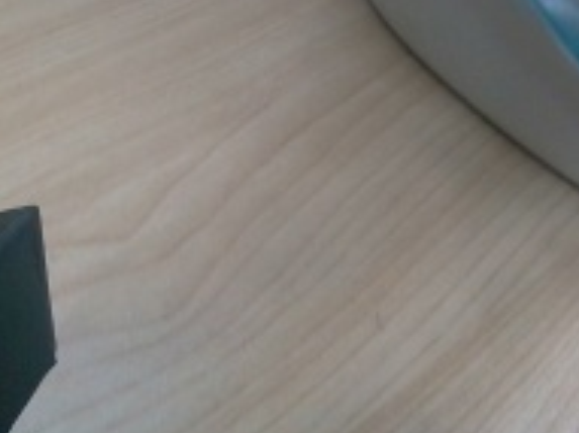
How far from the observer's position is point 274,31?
0.210 meters

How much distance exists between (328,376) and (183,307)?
0.126ft

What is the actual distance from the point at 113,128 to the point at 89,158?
0.47 inches

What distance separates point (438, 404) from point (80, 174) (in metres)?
0.108

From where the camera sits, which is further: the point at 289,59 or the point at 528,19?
the point at 289,59

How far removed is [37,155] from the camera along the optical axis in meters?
0.179

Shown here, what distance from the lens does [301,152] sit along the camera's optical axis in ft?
0.607

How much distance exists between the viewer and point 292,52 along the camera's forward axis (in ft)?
0.675

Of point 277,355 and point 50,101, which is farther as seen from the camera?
point 50,101

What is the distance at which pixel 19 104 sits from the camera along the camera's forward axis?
188 mm

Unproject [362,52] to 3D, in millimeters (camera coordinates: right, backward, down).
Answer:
(23, -207, -52)

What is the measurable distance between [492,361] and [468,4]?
91 mm

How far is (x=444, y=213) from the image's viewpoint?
177mm

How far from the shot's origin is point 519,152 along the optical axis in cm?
19.0

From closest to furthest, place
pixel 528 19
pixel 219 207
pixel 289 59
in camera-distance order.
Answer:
pixel 528 19, pixel 219 207, pixel 289 59

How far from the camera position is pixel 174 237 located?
168 mm

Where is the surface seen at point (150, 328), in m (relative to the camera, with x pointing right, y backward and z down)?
(-0.033, -0.155, 0.026)
